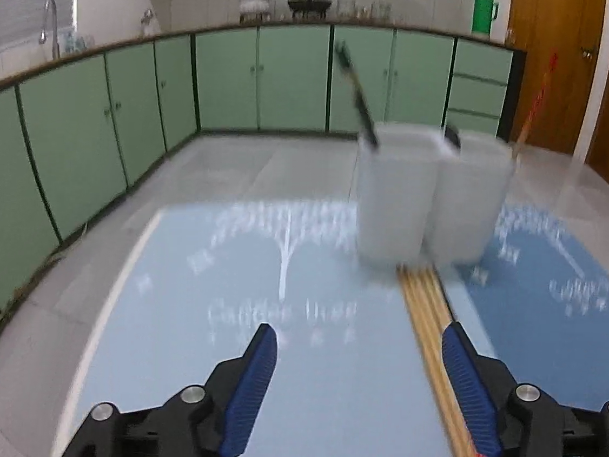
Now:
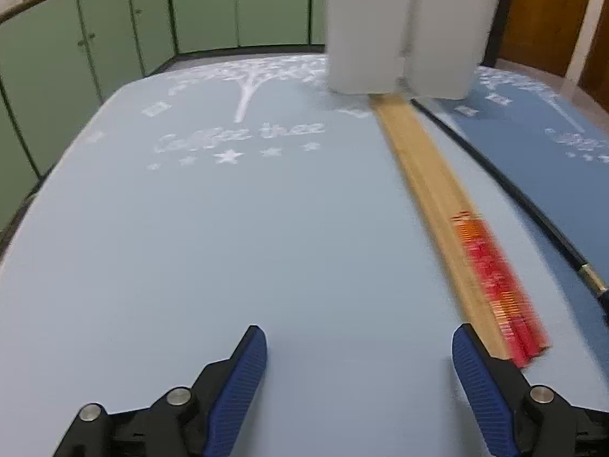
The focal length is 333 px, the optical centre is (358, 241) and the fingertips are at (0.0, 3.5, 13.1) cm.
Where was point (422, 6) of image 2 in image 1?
[446, 188]
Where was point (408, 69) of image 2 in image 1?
[429, 234]
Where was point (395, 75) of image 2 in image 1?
[419, 242]
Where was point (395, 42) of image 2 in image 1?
[420, 219]
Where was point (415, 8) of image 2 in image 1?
[438, 190]
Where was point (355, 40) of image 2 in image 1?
[384, 219]
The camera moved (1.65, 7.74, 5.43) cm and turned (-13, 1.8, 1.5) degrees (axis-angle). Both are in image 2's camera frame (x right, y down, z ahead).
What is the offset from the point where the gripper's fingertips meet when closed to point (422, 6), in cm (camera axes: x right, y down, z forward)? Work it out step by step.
Match in image 1: (446, 188)
Lens distortion: too large to triangulate
Estimated depth ≈ 21.9 cm
Right of the camera ≈ 5.2 cm
Down from the camera ≈ -19.3 cm
Offset = (right, down, depth) - fingertips = (5.2, -19.3, 21.9) - (0.0, 3.5, 13.1) = (5.2, -22.8, 8.8) cm
Would the fingertips close on that exact spot? no
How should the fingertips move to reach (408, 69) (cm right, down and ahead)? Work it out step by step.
Match in image 1: (429, 234)
Lens distortion: too large to triangulate
Estimated depth ≈ 27.6 cm
Right of the camera ≈ 4.6 cm
Down from the camera ≈ -16.0 cm
Offset = (right, down, depth) - fingertips = (4.6, -16.0, 27.6) - (0.0, 3.5, 13.1) = (4.6, -19.5, 14.5) cm
Would the fingertips close on that exact spot? no
